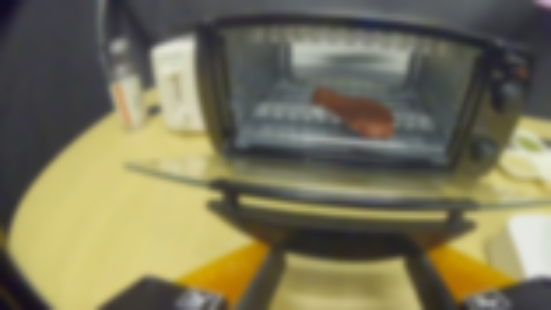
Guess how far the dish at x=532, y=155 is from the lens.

Approx. 9.4 in

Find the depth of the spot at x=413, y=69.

Approx. 14.8 in

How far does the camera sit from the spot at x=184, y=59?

Approx. 12.2 in

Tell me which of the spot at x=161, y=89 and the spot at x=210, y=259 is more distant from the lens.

The spot at x=161, y=89

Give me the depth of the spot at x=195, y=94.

Approx. 13.4 in

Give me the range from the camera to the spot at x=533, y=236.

Approx. 4.5 in

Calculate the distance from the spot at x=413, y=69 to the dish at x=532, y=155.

Approx. 11.2 in

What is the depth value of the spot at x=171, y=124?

Approx. 15.2 in

